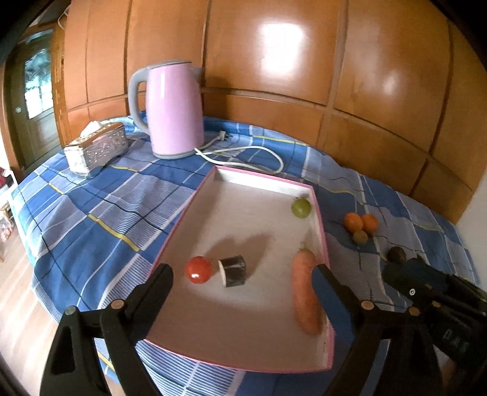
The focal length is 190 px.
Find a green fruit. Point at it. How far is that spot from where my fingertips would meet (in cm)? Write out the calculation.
Where the fingertips would meet: at (241, 261), depth ≈ 13.1 cm
Green fruit: at (301, 207), depth ≈ 28.6 cm
Ahead = object depth - fingertip depth = 28.6 - 13.1 = 15.5 cm
Right of the fingertips ≈ 9.4 cm
Down from the fingertips ≈ -4.2 cm
Straight-line distance = √(ahead² + right² + down²) = √(15.5² + 9.4² + (-4.2)²) = 18.6 cm
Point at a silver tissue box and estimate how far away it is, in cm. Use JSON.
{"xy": [96, 146], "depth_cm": 34.4}
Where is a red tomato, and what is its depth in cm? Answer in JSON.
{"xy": [198, 269], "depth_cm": 18.7}
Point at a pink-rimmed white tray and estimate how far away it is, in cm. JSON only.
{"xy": [250, 219], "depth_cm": 28.7}
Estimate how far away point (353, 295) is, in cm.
7.4
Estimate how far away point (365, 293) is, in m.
0.19
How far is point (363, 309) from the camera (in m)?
0.06
